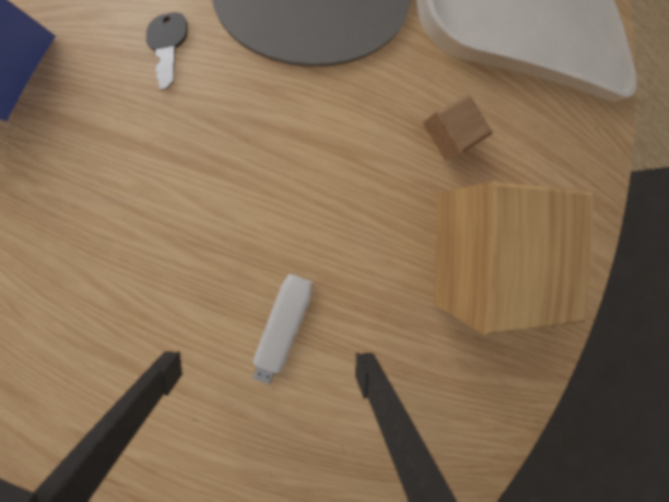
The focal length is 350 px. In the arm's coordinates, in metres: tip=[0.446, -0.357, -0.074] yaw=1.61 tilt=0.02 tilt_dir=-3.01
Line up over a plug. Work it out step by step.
Plug: pixel (282, 327)
Where the gripper would land: (271, 343)
Offset right in the picture ≈ 0.004 m
Offset up in the picture ≈ 0.006 m
Picture right, in the arm's axes = (cos(yaw), sin(yaw)) = (cos(1.61), sin(1.61)) = (-0.039, 0.999)
Picture up, in the arm's axes = (-sin(yaw), cos(yaw)) = (-0.999, -0.039)
Move = offset right × picture right + offset up × picture up = 0.004 × (-0.039, 0.999) + 0.006 × (-0.999, -0.039) = (-0.006, 0.004) m
New position = tip + move = (0.446, -0.357) + (-0.006, 0.004) = (0.440, -0.353) m
Distance to move = √((-0.006)² + 0.004²) = 0.007 m
Lined up before moving (within 0.02 m)? 0.007 < 0.02, so yes
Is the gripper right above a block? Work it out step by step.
Block: pixel (457, 127)
Where the gripper would land: (271, 343)
Offset right in the picture ≈ 0.072 m
Offset up in the picture ≈ 0.085 m
Picture right, in the arm's axes = (cos(yaw), sin(yaw)) = (cos(1.61), sin(1.61)) = (-0.039, 0.999)
Picture up, in the arm's axes = (-sin(yaw), cos(yaw)) = (-0.999, -0.039)
Move = offset right × picture right + offset up × picture up = 0.072 × (-0.039, 0.999) + 0.085 × (-0.999, -0.039) = (-0.088, 0.069) m
New position = tip + move = (0.446, -0.357) + (-0.088, 0.069) = (0.358, -0.288) m
Distance to move = √((-0.088)² + 0.069²) = 0.112 m
Lined up (within 0.02 m)? 0.112 ≥ 0.02, so no
